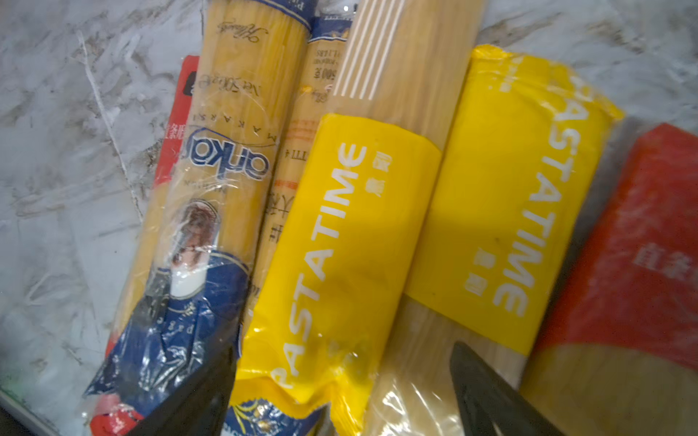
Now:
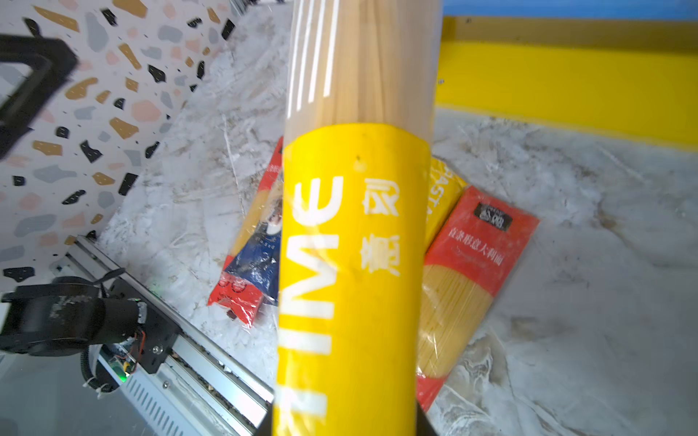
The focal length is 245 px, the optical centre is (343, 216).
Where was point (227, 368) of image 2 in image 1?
out of view
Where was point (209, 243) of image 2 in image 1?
[92, 292]
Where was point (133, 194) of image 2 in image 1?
out of view
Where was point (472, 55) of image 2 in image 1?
out of view
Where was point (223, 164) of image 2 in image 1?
[93, 132]
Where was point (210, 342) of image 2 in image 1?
out of view
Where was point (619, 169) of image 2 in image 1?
out of view
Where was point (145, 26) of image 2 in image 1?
out of view
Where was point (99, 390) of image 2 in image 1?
out of view
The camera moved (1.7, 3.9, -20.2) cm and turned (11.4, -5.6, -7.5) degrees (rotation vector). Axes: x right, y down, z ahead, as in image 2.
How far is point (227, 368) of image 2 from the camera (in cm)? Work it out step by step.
Match in image 1: out of view, so can't triangulate
Estimated depth ~ 35.2 cm
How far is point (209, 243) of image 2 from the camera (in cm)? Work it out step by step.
Match in image 1: (92, 292)
Lens distortion: small
Without the rotation = (92, 292) rotated by (-11.4, 5.6, 7.5) degrees = (112, 307)
Parallax in x = 112 - 209 = -97 px
Pixels from centre = 112 - 343 = -231 px
Depth = (focal length * move right - pixels from centre * move ahead) / parallax = (245 * 1.7 - (-231) * (-20.2)) / (-97) = (416.5 - 4666.2) / (-97) = -4249.7 / (-97) = 43.8 cm
